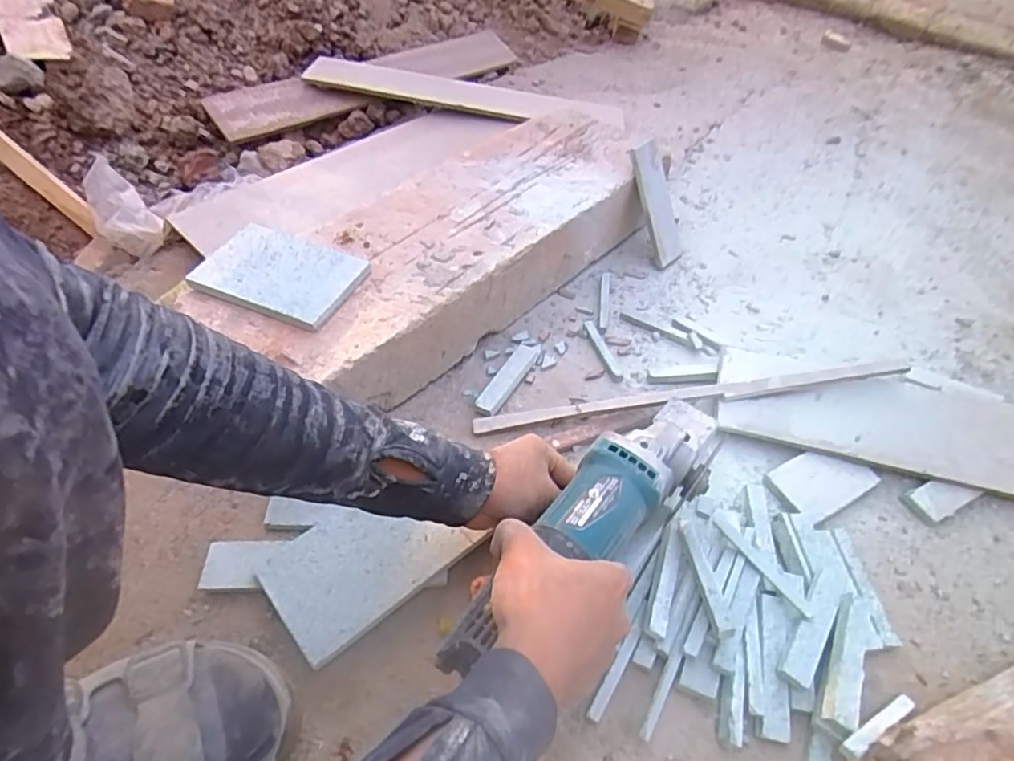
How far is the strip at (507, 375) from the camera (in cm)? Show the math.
Edges: (536, 344), (480, 413)
Physical size: about 9.5 cm
Apparent size = sqrt((536 - 480)^2 + (413 - 344)^2) = 89 px
Focal length: about 590 px
Distance = focal length * physical size / apparent size = 590 * 9.5 / 89 = 63.0 cm
